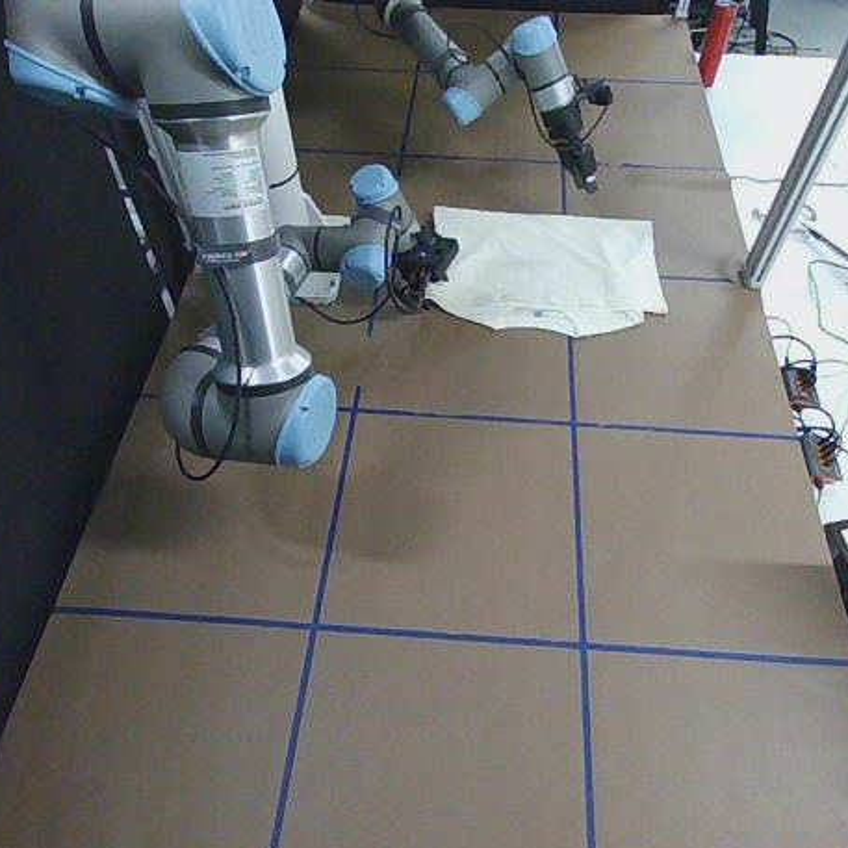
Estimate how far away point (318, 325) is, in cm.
136.4
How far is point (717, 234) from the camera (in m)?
1.540
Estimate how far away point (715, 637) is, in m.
1.013
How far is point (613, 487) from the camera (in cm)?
116.0
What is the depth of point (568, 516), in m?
1.126
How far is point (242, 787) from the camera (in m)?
0.899
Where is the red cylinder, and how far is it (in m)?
(722, 28), 1.960 m
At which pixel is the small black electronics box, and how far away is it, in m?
(798, 381), 1.380 m
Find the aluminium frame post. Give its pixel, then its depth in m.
(815, 153), 1.174 m
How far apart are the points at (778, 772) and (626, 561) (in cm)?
34.2
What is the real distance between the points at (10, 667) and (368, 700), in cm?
53.9
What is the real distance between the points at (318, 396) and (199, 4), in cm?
39.9
